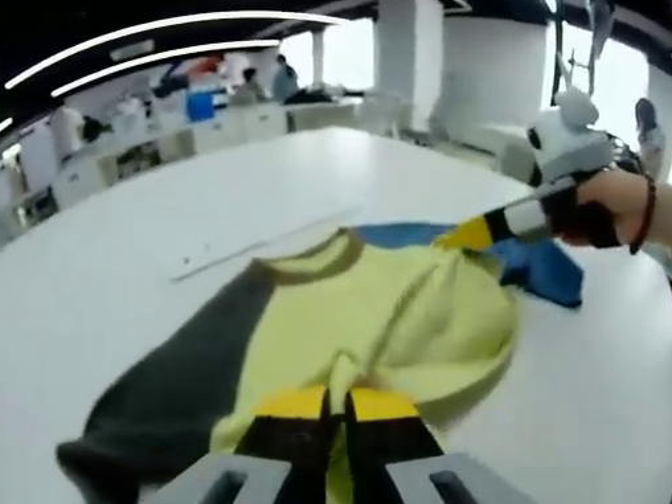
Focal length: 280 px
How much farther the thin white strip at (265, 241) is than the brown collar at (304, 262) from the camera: 0.044 m.
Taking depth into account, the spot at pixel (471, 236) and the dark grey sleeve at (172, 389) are 0.266 m apart.
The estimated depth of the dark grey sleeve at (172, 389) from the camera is 0.161 m.
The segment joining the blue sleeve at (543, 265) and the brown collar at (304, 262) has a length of 0.282 m.
